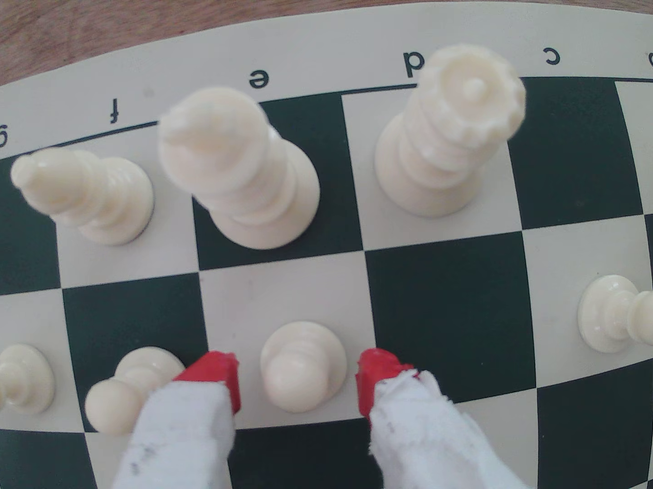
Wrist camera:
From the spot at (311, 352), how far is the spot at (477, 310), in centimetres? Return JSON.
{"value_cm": 4.1}

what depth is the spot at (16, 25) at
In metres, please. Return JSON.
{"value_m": 0.133}

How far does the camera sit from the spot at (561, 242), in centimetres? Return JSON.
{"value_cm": 12.3}

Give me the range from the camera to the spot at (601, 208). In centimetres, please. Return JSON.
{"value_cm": 12.4}

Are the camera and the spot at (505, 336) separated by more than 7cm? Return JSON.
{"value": true}

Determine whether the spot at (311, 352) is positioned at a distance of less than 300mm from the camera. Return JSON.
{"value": true}

